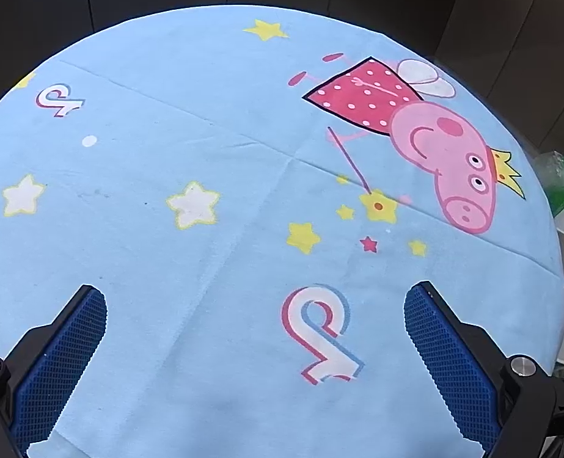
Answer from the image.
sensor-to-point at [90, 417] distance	161 mm.
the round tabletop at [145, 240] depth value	226 mm.
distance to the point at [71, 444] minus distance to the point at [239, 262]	-77 mm.
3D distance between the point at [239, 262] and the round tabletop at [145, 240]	61 mm.
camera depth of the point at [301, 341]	205 mm.
